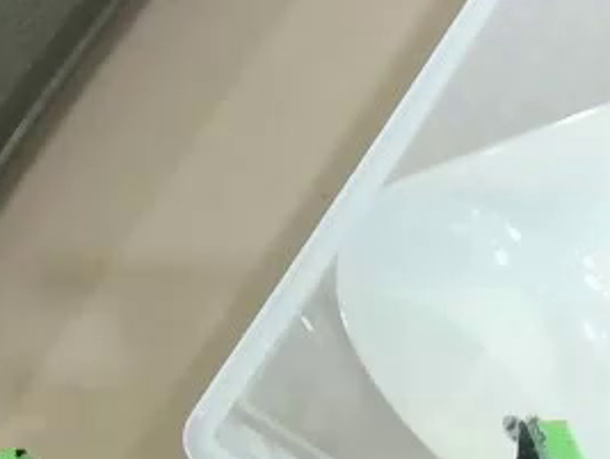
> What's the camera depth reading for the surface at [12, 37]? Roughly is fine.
24 cm
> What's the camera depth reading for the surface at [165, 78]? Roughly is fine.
25 cm
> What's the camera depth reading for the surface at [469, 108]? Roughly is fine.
27 cm
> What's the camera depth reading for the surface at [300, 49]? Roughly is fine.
26 cm
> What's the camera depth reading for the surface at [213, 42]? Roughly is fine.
25 cm
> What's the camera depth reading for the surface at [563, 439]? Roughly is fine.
13 cm
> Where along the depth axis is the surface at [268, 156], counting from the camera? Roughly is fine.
25 cm
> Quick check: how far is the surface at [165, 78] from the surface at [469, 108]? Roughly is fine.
10 cm
